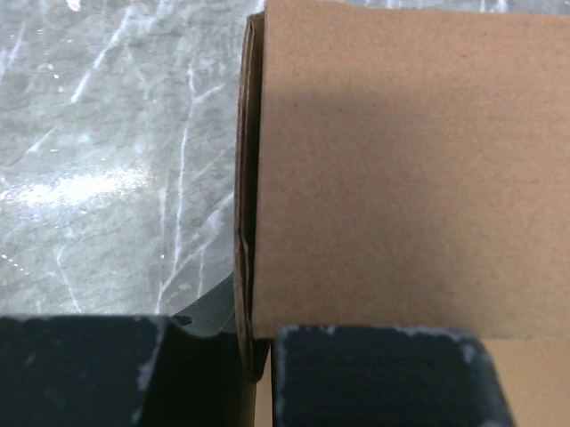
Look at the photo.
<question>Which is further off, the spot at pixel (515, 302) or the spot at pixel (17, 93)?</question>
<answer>the spot at pixel (17, 93)</answer>
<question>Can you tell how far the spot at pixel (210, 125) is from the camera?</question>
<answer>27.5 centimetres</answer>
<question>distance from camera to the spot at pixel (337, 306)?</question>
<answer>6.1 centimetres</answer>
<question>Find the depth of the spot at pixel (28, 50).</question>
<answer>23.4 centimetres</answer>
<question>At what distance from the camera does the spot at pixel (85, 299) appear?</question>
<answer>25.0 centimetres</answer>
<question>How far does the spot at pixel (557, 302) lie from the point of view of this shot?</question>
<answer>6.1 centimetres</answer>
